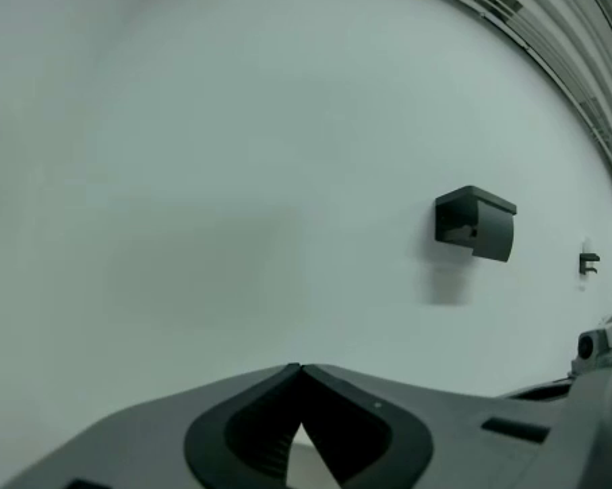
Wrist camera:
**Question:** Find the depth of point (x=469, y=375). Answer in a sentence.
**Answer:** It's roughly 40 cm from the lens.

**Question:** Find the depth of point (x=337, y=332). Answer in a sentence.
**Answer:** It's roughly 37 cm from the lens.

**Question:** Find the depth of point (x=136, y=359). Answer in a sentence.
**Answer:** It's roughly 32 cm from the lens.

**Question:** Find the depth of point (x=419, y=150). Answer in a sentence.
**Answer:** It's roughly 44 cm from the lens.

